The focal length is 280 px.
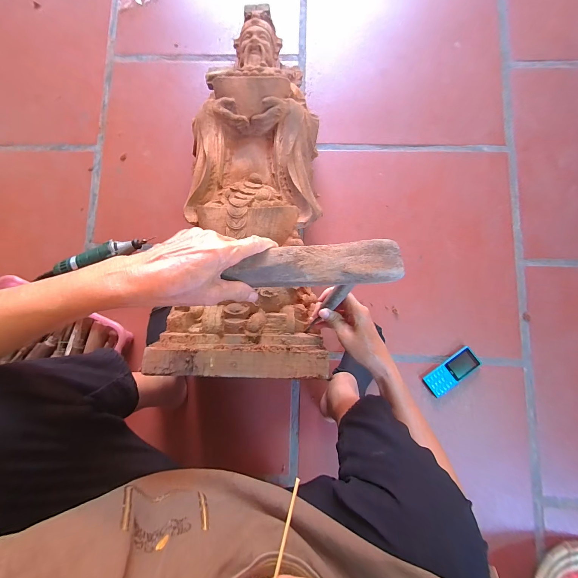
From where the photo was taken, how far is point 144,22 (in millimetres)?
772

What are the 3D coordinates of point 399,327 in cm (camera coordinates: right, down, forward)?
(25.2, 8.7, 63.8)

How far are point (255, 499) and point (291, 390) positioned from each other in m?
0.377

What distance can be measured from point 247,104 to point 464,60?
613 millimetres

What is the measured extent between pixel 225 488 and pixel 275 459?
1.269 ft

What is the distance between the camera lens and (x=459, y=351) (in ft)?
2.031

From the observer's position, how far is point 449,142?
0.711 metres

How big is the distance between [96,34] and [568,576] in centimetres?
171.0

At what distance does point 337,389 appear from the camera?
54.9 cm

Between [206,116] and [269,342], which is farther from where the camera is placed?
[206,116]

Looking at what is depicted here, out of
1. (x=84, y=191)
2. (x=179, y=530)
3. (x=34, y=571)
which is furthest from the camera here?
(x=84, y=191)

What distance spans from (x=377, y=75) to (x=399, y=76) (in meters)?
0.056

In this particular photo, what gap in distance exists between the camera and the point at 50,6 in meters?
0.801

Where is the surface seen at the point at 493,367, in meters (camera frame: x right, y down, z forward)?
(0.456, 0.174, 0.623)

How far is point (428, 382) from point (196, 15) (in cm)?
113.6

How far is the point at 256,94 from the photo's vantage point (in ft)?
1.766

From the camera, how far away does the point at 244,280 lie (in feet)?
0.993

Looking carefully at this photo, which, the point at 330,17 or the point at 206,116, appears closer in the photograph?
the point at 206,116

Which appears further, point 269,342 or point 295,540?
point 269,342

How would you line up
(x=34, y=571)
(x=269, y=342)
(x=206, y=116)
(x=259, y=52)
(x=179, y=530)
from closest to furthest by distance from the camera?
(x=34, y=571) < (x=179, y=530) < (x=269, y=342) < (x=206, y=116) < (x=259, y=52)

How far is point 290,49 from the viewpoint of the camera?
0.757 m

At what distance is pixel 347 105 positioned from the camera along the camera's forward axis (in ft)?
2.384

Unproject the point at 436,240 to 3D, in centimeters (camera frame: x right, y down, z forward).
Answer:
(36.0, -11.9, 68.1)
